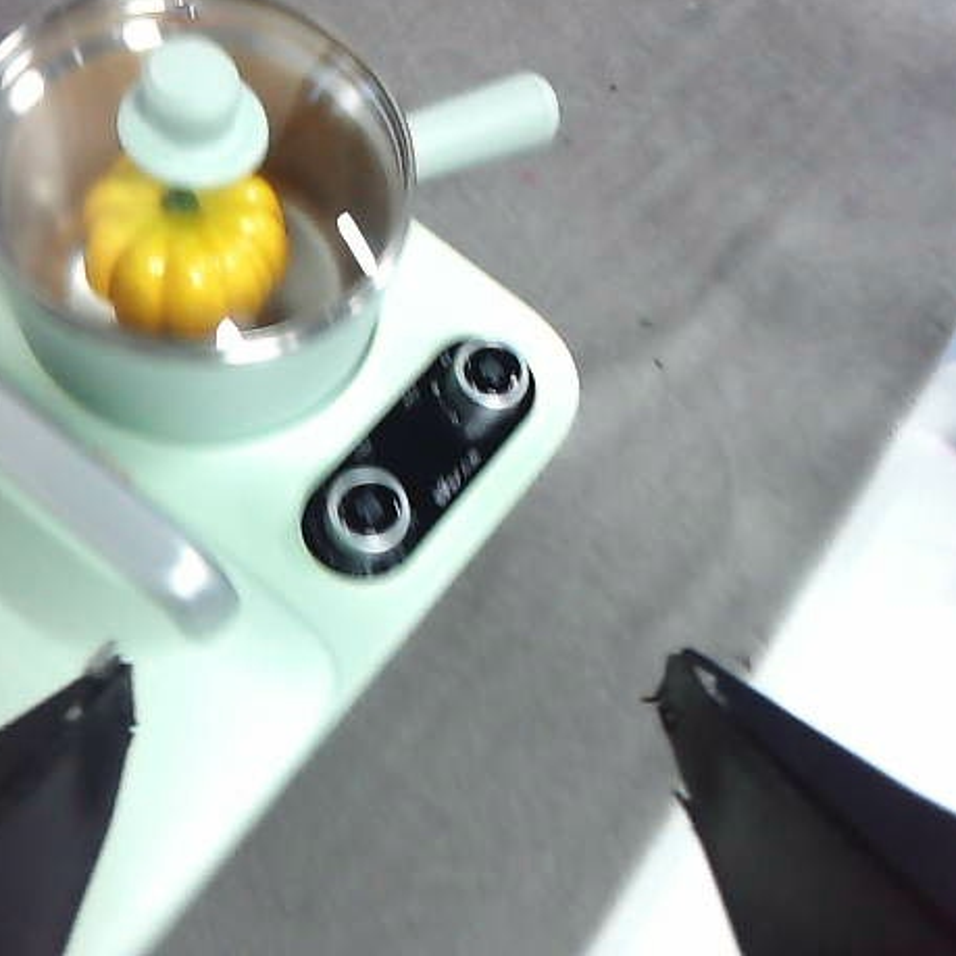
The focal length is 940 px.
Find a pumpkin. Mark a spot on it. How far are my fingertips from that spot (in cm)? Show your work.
Where the fingertips would meet: pixel (409, 684), depth ~ 12.3 cm
Pumpkin: pixel (184, 263), depth ~ 35.9 cm
Ahead = object depth - fingertip depth = 35.9 - 12.3 = 23.6 cm
Right of the fingertips ~ -8.3 cm
Down from the fingertips ~ -10.3 cm
Distance = sqrt(ahead**2 + right**2 + down**2) = sqrt(23.6**2 + (-8.3)**2 + (-10.3)**2) = 27.1 cm
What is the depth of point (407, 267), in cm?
44.2
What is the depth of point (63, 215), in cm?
34.3
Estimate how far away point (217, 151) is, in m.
0.314
